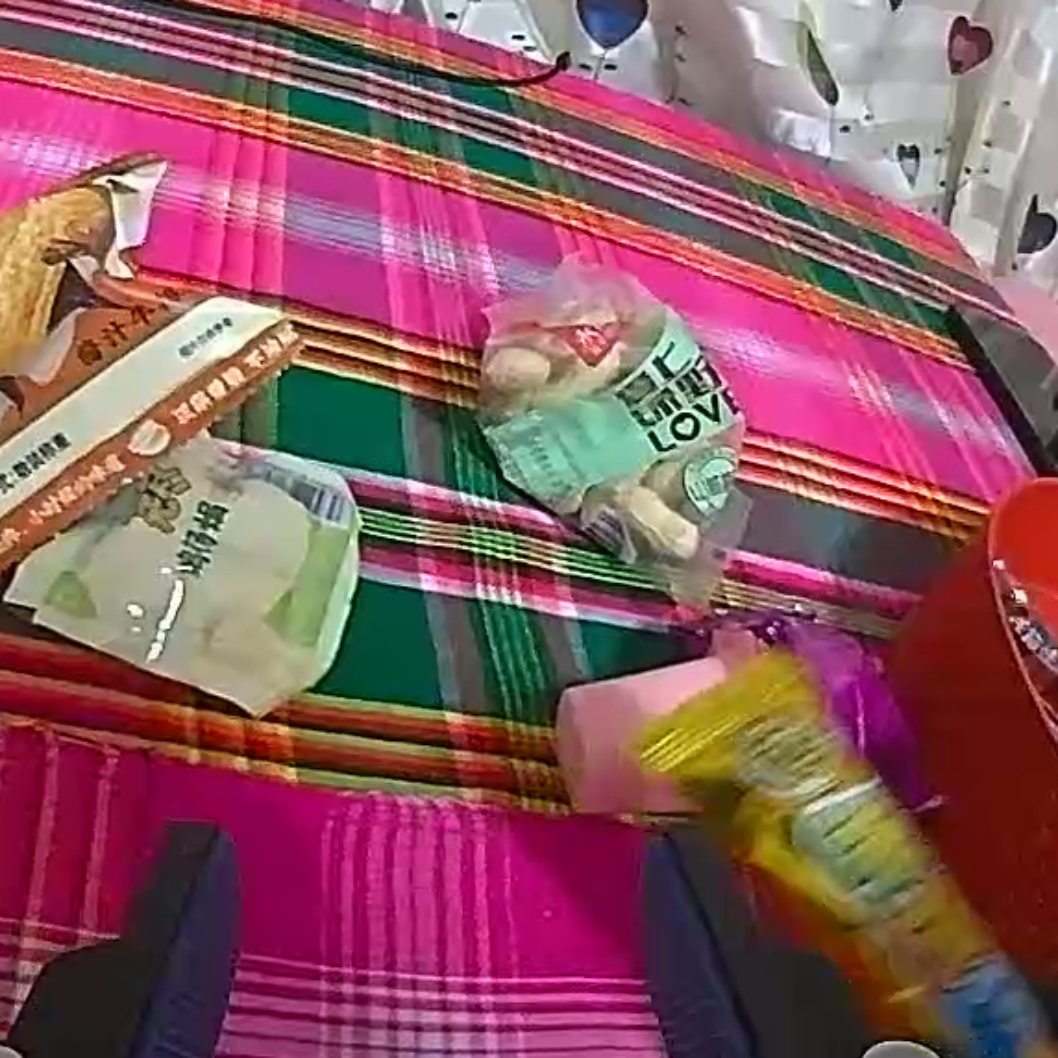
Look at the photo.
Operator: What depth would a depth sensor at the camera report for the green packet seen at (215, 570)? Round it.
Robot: 23 cm
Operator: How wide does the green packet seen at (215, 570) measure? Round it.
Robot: 6 cm
